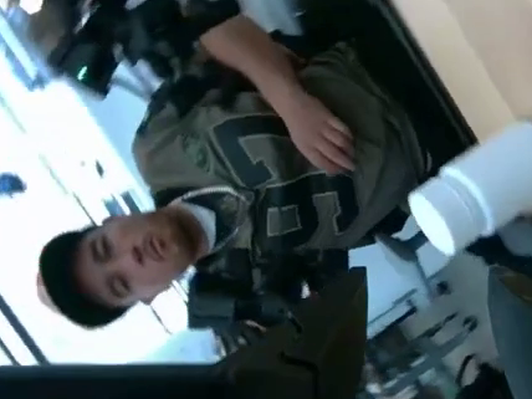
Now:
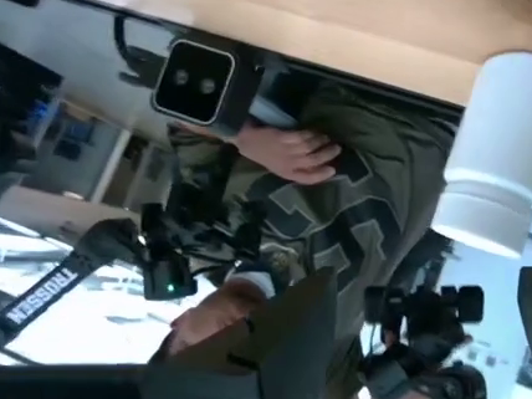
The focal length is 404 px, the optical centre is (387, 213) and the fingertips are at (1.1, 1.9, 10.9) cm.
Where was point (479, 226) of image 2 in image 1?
[446, 214]
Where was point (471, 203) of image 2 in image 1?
[452, 196]
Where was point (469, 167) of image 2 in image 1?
[467, 173]
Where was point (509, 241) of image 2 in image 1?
[457, 240]
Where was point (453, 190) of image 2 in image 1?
[445, 179]
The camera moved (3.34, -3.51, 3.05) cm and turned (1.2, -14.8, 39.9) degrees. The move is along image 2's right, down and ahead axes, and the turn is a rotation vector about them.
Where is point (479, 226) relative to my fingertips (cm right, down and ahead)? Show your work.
Same point in image 1: (446, 214)
Lens distortion: small
With the camera's turn undone = (446, 214) rotated by (-1.2, 14.8, -39.9) degrees = (539, 145)
Disparity in y = 145 − 226 = -81 px
Pixels from centre = 145 − 213 = -68 px
Depth = (focal length × move down − pixels from centre × move ahead) ÷ disparity = (404 × (-3.51) − (-68) × 3.05) ÷ (-81) = (-1418.04 − (-207.4)) ÷ (-81) = -1210.64 ÷ (-81) = 14.9 cm
Right of the camera = (x − centre x) × depth ÷ focal length = (479 − 387) × 14.9 ÷ 404 = 3.4 cm
Down from the camera = (y − centre y) × depth ÷ focal length = (226 − 213) × 14.9 ÷ 404 = 0.5 cm
From the fingertips = (right, down, depth) − fingertips = (3.4, 0.5, 14.9) − (1.1, 1.9, 10.9) = (2.3, -1.4, 4.0) cm
Is that point where the fingertips would close? no
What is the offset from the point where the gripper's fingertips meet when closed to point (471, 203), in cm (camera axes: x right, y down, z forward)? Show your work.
Same point in image 1: (452, 196)
Lens distortion: small
With the camera's turn undone = (452, 196) rotated by (-1.2, 14.8, -39.9) degrees = (531, 126)
Disparity in y = 126 − 203 = -77 px
Pixels from centre = 126 − 213 = -87 px
Depth = (focal length × move down − pixels from centre × move ahead) ÷ disparity = (404 × (-3.51) − (-87) × 3.05) ÷ (-77) = (-1418.04 − (-265.35)) ÷ (-77) = -1152.69 ÷ (-77) = 15.0 cm
Right of the camera = (x − centre x) × depth ÷ focal length = (471 − 387) × 15.0 ÷ 404 = 3.1 cm
Down from the camera = (y − centre y) × depth ÷ focal length = (203 − 213) × 15.0 ÷ 404 = -0.4 cm
From the fingertips = (right, down, depth) − fingertips = (3.1, -0.4, 15.0) − (1.1, 1.9, 10.9) = (2.0, -2.3, 4.1) cm
Is that point where the fingertips would close? no
